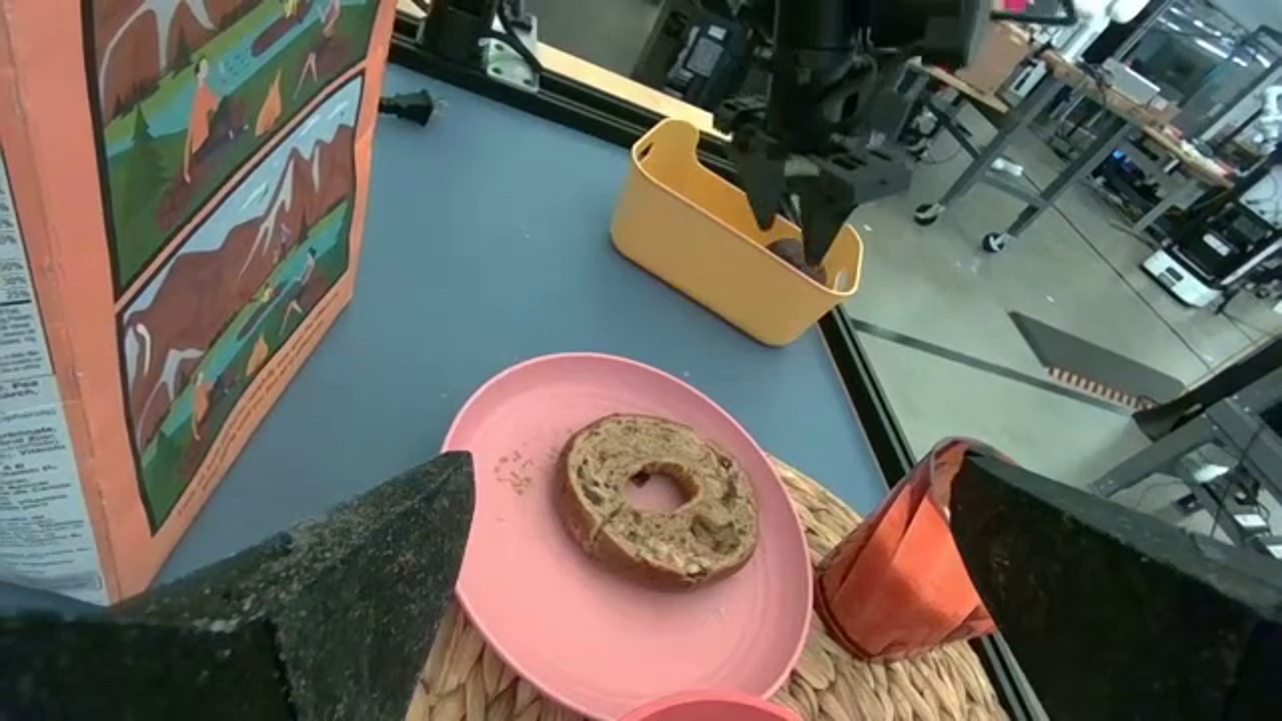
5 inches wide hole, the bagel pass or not Yes
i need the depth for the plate The camera is separated from the plate by 11.0 inches.
